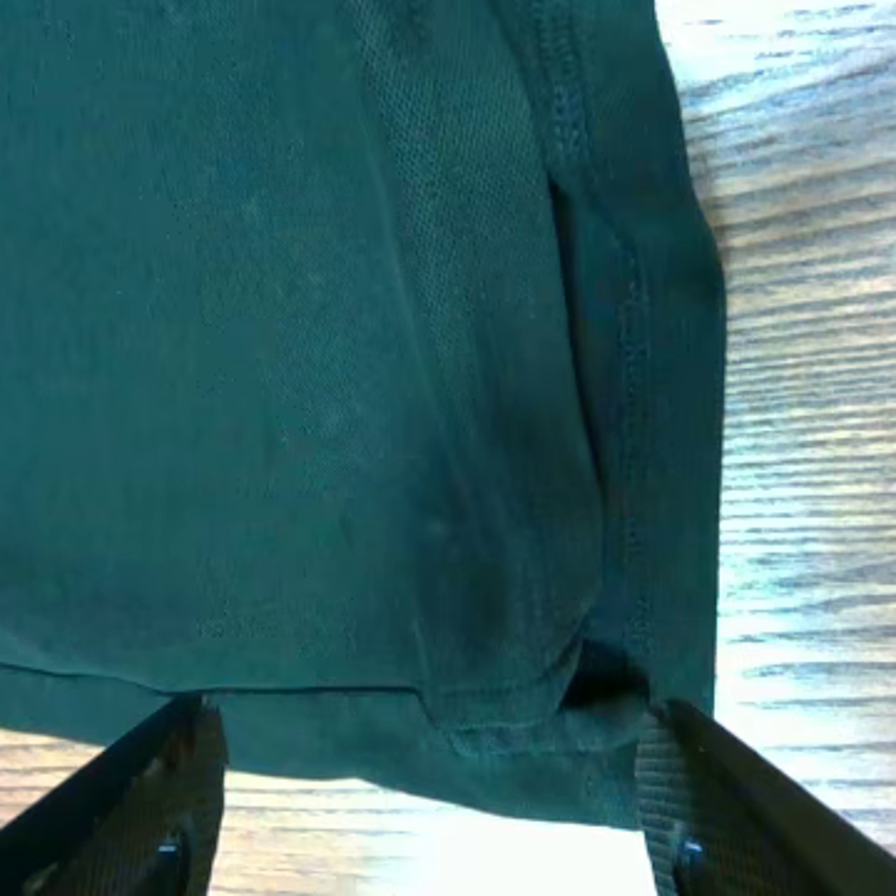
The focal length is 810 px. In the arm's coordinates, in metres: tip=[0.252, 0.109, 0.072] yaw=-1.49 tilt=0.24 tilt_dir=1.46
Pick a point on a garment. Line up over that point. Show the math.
Garment: pixel (182, 307)
Where the gripper would land: (516, 481)
Gap right in the picture ≈ -0.075 m
Gap up in the picture ≈ 0.030 m
Picture right, in the arm's axes = (cos(yaw), sin(yaw)) = (cos(-1.49), sin(-1.49)) = (0.081, -0.997)
Picture up, in the arm's axes = (-sin(yaw), cos(yaw)) = (0.997, 0.081)
Move = gap right * picture right + gap up * picture up = -0.075 * (0.081, -0.997) + 0.030 * (0.997, 0.081) = (0.024, 0.077) m
Goal = tip + move = (0.252, 0.109) + (0.024, 0.077) = (0.276, 0.186) m
Length of the move = sqrt(0.024^2 + 0.077^2) = 0.081 m
Lined up to begin with (within 0.02 m)? 0.081 >= 0.02, so no
